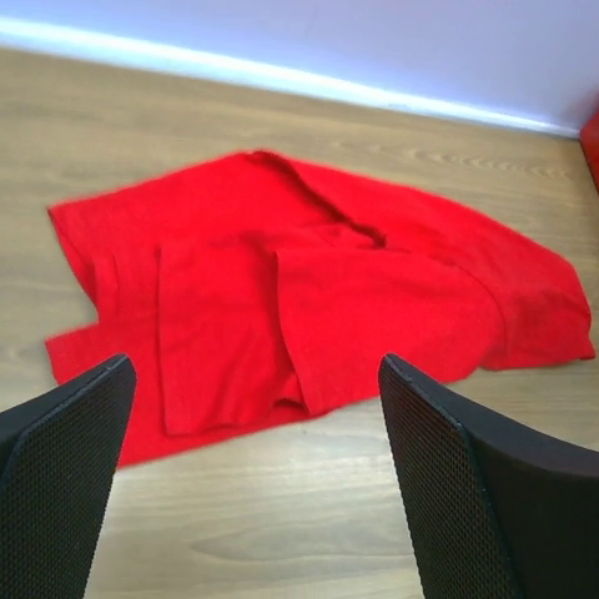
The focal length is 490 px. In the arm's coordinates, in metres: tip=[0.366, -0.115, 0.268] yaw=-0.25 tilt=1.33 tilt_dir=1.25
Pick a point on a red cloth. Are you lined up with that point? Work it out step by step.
Red cloth: at (255, 280)
Going straight down, the gripper lands at: (177, 467)
Offset right in the picture ≈ 0.053 m
Offset up in the picture ≈ 0.157 m
Picture right, in the arm's axes = (cos(yaw), sin(yaw)) = (cos(-0.25), sin(-0.25)) = (0.969, -0.247)
Picture up, in the arm's axes = (-sin(yaw), cos(yaw)) = (0.247, 0.969)
Move = offset right × picture right + offset up × picture up = 0.053 × (0.969, -0.247) + 0.157 × (0.247, 0.969) = (0.090, 0.139) m
Goal = tip + move = (0.366, -0.115) + (0.090, 0.139) = (0.456, 0.024) m
Distance to move = √(0.090² + 0.139²) = 0.166 m
Lined up (within 0.02 m)? 0.166 ≥ 0.02, so no
